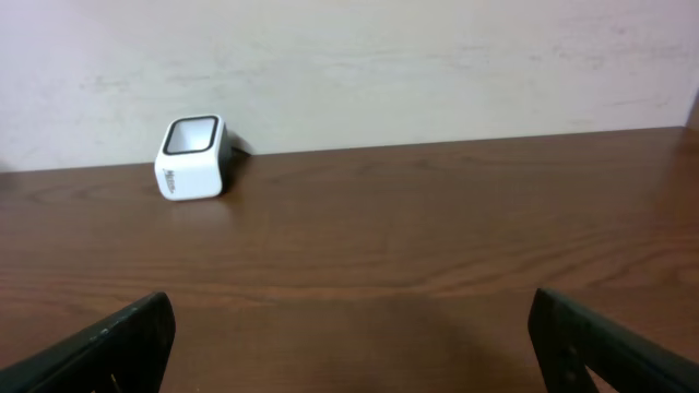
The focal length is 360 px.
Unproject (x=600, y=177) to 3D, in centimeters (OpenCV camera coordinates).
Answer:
(34.9, -2.4, 48.3)

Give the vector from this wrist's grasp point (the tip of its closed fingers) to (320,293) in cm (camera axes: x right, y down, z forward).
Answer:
(-2.4, 5.8, 24.0)

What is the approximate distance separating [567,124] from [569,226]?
0.977 ft

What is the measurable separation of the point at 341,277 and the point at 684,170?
19.97 inches

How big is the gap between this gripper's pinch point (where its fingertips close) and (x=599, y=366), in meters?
0.06

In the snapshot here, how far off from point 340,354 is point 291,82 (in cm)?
43.3

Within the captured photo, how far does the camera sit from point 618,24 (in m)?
0.53

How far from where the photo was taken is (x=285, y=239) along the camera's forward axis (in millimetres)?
411

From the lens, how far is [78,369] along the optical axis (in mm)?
63

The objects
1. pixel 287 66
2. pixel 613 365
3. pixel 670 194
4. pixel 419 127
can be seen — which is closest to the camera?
pixel 613 365

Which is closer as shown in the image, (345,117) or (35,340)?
(35,340)

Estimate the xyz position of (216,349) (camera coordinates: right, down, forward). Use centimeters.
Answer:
(-10.6, 12.7, 28.8)

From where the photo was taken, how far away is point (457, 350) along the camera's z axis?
0.27m

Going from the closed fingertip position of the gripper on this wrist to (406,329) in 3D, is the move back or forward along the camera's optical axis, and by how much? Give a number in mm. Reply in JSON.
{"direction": "forward", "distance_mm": 198}

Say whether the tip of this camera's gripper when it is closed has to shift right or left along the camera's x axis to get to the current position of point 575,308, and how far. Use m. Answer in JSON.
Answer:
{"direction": "right", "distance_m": 0.052}

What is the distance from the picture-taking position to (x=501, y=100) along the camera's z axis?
0.59 meters

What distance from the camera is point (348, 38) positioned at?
53.9cm

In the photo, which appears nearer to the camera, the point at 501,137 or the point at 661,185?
the point at 661,185

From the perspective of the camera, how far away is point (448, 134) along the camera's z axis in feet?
2.02

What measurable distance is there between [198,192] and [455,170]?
37.4 centimetres

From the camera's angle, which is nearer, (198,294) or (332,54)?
(198,294)

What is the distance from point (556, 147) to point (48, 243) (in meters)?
0.74

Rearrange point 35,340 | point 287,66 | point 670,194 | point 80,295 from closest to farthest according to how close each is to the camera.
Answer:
1. point 35,340
2. point 80,295
3. point 670,194
4. point 287,66

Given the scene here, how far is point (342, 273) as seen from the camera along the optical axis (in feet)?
1.17

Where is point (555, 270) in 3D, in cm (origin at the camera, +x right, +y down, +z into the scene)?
(20.1, 7.2, 33.8)

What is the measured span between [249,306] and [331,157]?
325mm

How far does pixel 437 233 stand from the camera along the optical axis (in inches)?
15.76
